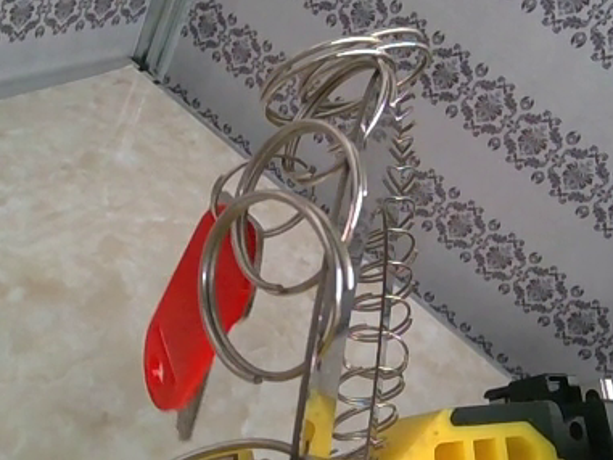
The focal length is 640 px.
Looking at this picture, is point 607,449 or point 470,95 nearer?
point 607,449

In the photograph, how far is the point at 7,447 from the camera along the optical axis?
41.5 centimetres

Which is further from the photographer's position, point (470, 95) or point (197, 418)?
point (470, 95)

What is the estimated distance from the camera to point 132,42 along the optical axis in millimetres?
862

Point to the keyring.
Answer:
(333,287)

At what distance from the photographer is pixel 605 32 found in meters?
0.627

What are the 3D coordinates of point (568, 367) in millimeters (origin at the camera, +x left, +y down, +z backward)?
(-316, 166, -765)

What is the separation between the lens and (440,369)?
682 millimetres

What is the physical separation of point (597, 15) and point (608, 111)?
0.094 metres

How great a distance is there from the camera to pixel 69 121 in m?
0.691

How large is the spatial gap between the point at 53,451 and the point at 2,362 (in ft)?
0.263

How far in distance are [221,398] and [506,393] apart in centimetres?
32.1

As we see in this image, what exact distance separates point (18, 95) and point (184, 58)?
264mm

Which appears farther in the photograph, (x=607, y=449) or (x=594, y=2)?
(x=594, y=2)

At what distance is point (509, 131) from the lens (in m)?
0.705

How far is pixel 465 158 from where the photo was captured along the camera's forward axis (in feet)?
2.429

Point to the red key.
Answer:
[189, 320]

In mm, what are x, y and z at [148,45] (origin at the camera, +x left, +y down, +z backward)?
(218, -253, -876)

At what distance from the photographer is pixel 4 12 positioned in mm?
651
